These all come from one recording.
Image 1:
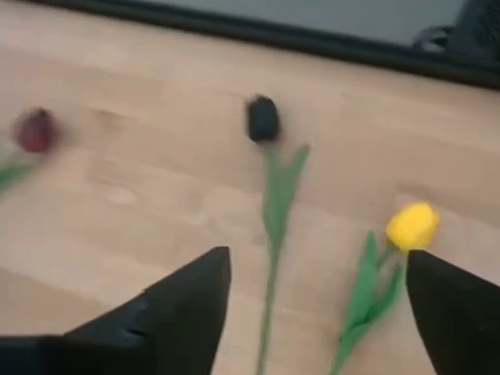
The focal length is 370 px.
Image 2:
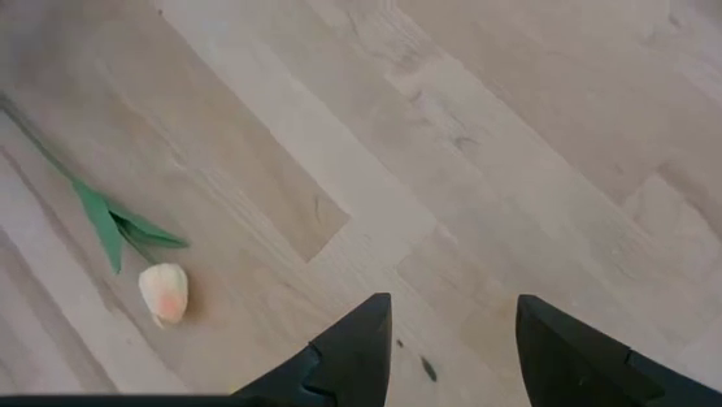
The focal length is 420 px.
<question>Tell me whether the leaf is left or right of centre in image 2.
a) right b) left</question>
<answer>b</answer>
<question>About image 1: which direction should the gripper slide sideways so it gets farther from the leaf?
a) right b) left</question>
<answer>b</answer>
